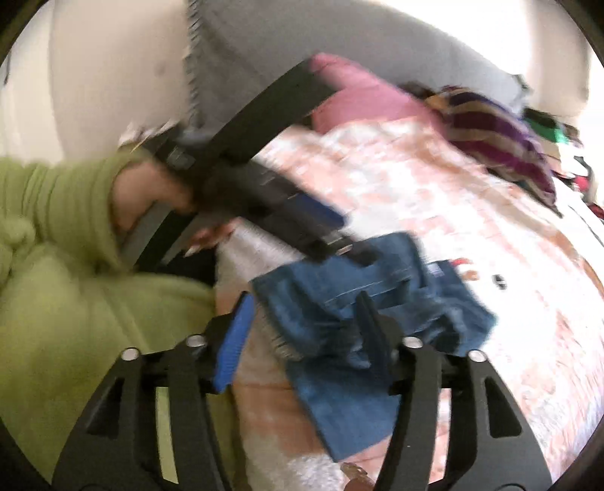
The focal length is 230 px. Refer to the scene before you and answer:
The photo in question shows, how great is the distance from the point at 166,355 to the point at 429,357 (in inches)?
3.67

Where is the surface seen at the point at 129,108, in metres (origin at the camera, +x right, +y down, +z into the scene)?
(-0.719, -0.553, 0.653)

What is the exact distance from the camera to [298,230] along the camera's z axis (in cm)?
12.9

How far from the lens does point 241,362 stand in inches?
7.78

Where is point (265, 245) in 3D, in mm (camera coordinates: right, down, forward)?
(-47, 6, 304)

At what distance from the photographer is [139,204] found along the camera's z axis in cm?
13.6

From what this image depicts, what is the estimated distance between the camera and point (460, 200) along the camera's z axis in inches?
16.99

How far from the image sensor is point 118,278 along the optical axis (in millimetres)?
205

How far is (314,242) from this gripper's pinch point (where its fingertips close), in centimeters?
3.7

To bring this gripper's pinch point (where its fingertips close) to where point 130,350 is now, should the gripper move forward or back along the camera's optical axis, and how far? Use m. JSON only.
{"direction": "back", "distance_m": 0.067}

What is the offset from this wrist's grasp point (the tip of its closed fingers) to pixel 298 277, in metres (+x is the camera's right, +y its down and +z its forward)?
(-0.004, -0.003, 0.083)

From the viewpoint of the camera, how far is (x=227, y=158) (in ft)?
0.408

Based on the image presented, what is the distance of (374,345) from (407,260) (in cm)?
18.0

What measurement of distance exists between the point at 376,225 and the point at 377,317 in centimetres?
28.4

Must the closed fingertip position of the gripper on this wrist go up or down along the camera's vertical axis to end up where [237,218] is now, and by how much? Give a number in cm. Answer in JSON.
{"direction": "up", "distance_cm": 4.9}

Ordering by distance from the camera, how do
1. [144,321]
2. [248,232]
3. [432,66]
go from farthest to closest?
1. [432,66]
2. [248,232]
3. [144,321]

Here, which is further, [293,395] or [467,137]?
[467,137]

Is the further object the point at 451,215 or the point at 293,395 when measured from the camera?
the point at 451,215

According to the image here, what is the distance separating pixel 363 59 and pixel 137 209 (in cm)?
88.1

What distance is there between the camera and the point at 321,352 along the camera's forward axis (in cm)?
17.1

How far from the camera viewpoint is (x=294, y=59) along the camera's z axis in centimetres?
58.8

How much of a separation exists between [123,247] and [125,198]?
0.049 metres

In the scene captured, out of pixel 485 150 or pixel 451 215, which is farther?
pixel 485 150

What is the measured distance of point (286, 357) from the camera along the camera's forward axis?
19.4cm

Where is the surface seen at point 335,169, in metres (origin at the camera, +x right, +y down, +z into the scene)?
(0.074, -0.157, 0.487)

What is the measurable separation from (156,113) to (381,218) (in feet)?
3.108

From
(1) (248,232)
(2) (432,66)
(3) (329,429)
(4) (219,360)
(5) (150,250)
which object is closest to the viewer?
(4) (219,360)
